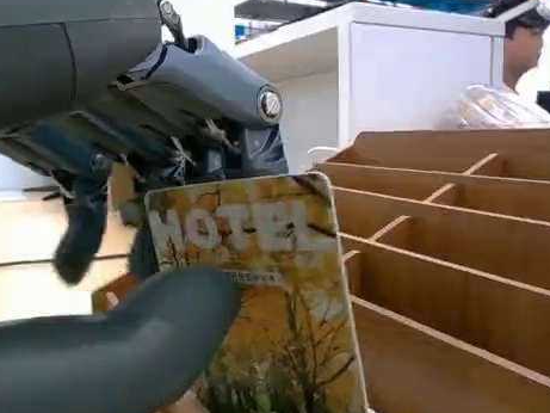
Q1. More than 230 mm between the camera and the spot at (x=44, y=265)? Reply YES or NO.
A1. YES.

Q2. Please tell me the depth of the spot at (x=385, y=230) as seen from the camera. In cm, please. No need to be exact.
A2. 19 cm.

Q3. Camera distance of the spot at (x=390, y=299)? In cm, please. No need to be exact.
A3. 17 cm.

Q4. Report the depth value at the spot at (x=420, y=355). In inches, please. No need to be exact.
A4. 5 in.

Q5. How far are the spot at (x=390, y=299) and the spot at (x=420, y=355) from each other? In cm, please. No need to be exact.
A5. 4 cm.

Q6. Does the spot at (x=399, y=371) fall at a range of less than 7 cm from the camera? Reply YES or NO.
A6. NO.

